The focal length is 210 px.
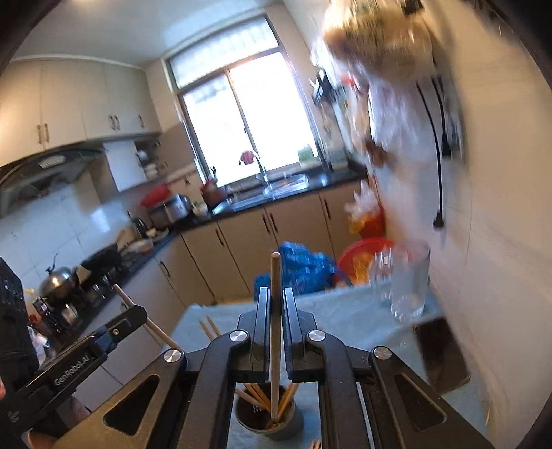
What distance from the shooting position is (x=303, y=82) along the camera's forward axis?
1430 millimetres

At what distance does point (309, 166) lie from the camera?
1.767 metres

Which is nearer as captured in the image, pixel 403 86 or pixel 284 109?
pixel 403 86

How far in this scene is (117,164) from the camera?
1244 millimetres

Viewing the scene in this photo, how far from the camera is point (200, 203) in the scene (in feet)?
6.101

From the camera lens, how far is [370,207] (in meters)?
1.029

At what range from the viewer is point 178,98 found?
1645mm

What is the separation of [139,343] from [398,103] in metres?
1.535

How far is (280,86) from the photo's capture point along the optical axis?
5.072ft

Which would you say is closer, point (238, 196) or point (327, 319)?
point (327, 319)

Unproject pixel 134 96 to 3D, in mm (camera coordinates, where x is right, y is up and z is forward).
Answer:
(-1273, 1315, 1320)

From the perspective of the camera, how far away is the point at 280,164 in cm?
184.9

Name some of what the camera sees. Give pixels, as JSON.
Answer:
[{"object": "holder", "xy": [269, 423]}]

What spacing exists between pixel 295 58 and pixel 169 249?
1.891m

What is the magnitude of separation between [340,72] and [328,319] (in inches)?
22.47

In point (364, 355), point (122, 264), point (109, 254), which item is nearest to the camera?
point (364, 355)

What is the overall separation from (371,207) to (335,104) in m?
0.806

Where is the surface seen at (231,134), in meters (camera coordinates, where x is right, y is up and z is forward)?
(-0.381, 0.984, 1.809)
